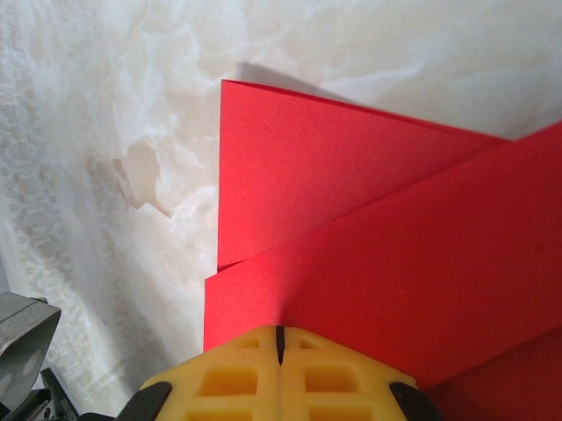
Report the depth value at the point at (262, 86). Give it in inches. roughly 3.1 inches
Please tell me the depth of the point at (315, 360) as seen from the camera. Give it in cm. roughly 7.1 centimeters
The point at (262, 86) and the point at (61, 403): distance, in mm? roughly 479 millimeters
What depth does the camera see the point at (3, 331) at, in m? roughly 0.118 meters
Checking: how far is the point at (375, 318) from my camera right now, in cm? roughly 7.0 centimeters
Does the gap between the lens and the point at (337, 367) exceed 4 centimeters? yes
